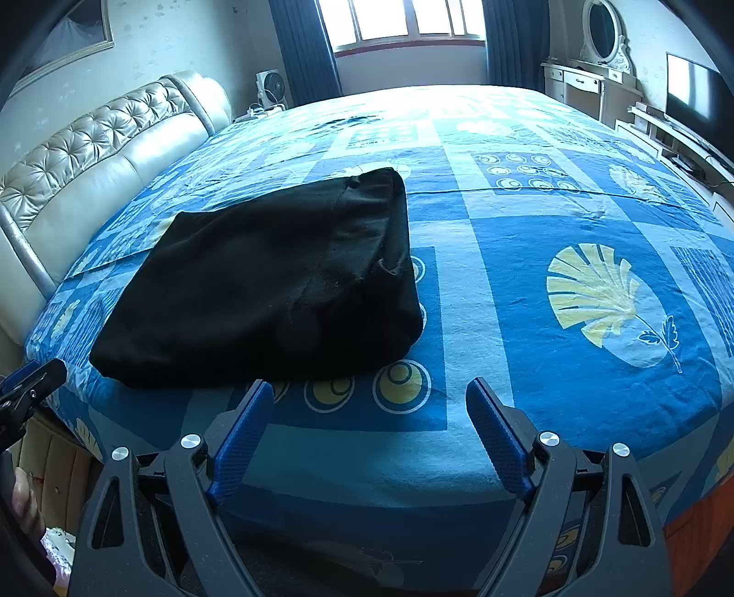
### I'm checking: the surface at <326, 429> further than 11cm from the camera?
yes

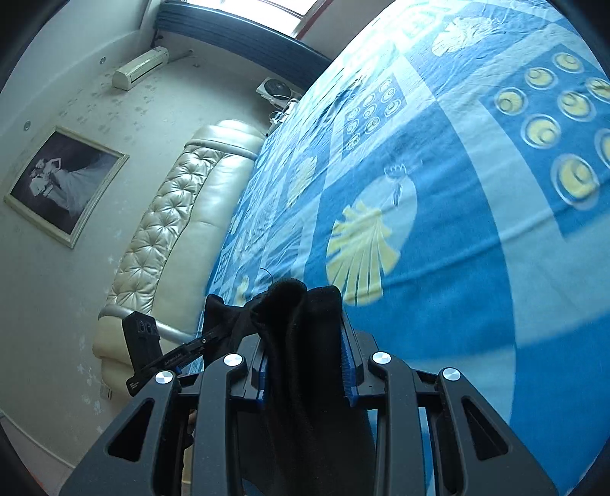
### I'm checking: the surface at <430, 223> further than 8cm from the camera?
yes

